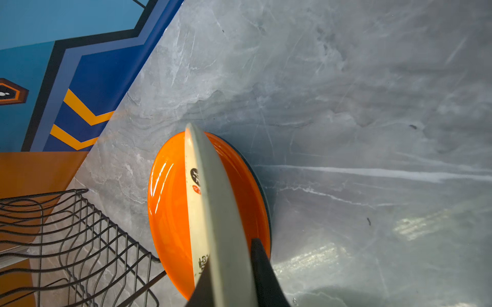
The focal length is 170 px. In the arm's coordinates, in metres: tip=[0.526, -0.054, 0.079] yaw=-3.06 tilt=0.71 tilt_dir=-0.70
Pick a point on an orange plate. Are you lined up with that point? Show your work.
Orange plate: pixel (164, 202)
Where the gripper would land if it went straight down: (276, 211)
Error right in the picture: about -0.120 m
Error up in the picture: about -0.004 m
Picture right, in the arm's axes = (cos(yaw), sin(yaw)) = (cos(-3.06), sin(-3.06)) = (-0.997, -0.082)
Picture up, in the arm's axes = (-sin(yaw), cos(yaw)) = (0.082, -0.997)
Move = error right * picture right + error up * picture up = -0.120 * (-0.997, -0.082) + (-0.004) * (0.082, -0.997) = (0.119, 0.014) m
New position = tip + move = (0.526, -0.054) + (0.119, 0.014) = (0.645, -0.040) m
Distance to move = sqrt(0.119^2 + 0.014^2) = 0.120 m
Lined up (within 0.02 m)? 0.120 >= 0.02, so no
